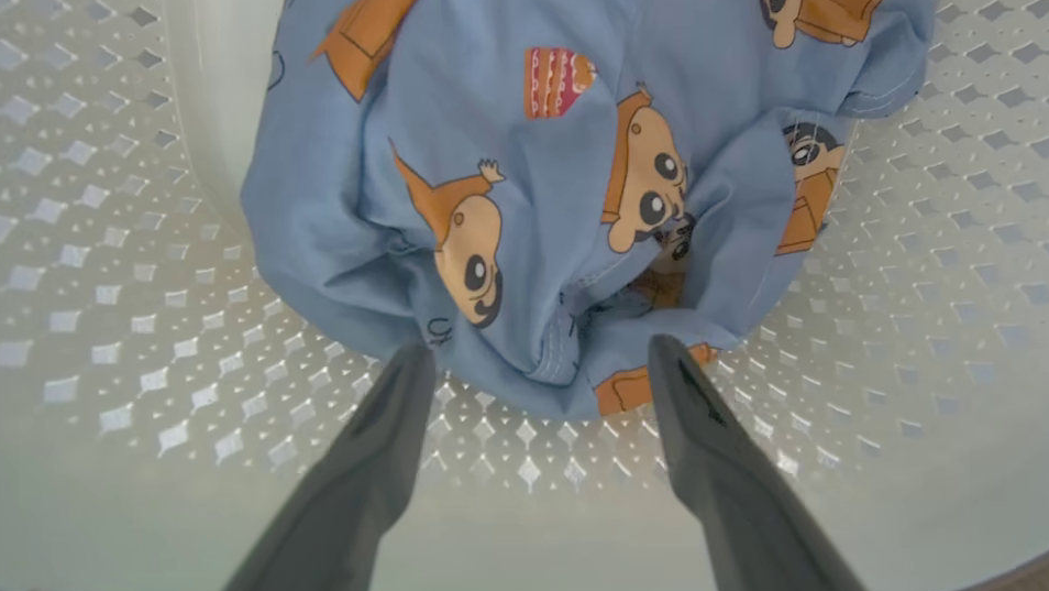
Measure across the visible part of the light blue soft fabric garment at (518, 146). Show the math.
Real span ≈ 19.3 cm
Edges: (256, 146), (840, 146)
Apparent span = 840 − 256 = 584 px
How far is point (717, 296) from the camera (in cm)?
16.3
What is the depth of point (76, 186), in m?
0.154
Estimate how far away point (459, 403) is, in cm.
16.3
